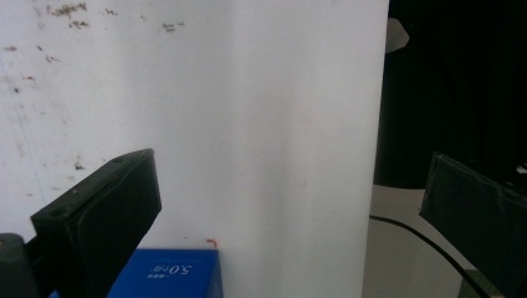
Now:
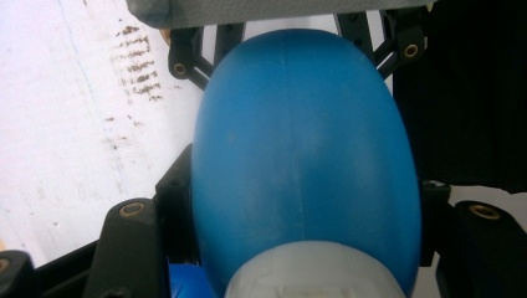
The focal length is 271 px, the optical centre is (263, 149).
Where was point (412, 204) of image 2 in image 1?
moved
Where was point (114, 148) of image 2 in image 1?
[16, 91]
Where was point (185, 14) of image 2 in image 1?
moved
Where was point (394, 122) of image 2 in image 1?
moved
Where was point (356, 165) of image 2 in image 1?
out of view
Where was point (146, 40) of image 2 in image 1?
out of view
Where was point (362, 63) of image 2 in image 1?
moved
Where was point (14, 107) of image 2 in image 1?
out of view
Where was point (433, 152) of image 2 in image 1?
[414, 145]
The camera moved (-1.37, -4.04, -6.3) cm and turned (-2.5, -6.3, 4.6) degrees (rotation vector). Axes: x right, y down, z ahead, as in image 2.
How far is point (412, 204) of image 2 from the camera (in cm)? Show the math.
In image 1: it moved, so can't triangulate
Estimated depth ≈ 7.0 cm
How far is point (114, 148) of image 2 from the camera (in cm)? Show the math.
In image 1: (16, 91)
Lens distortion: small
With the camera's turn undone = (16, 91) rotated by (2.5, 6.3, -4.6) degrees = (60, 102)
Shift in x = 60 - 114 = -54 px
Pixels from centre = 60 - 263 = -203 px
Depth = (focal length · move right - pixels from centre · move ahead) / shift = (271 · (-1.37) - (-203) · (-6.3)) / (-54) = (-371.27 - 1278.9) / (-54) = -1650.17 / (-54) = 30.6 cm
